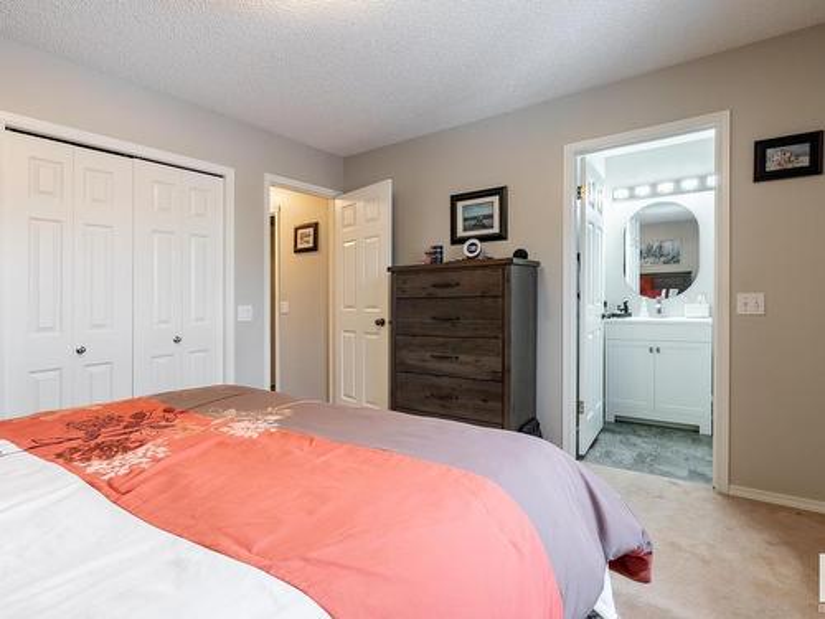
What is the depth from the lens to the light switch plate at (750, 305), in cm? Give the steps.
Edge pixels: (735, 303), (765, 303)
Physical size parallel to the image plane ≈ 15.7 cm
Size in pixels = 765 - 735 = 30 px
Focal length ≈ 450 px
Depth = focal length · physical size / size in pixels = 450 · 15.7 / 30 = 235.5 cm
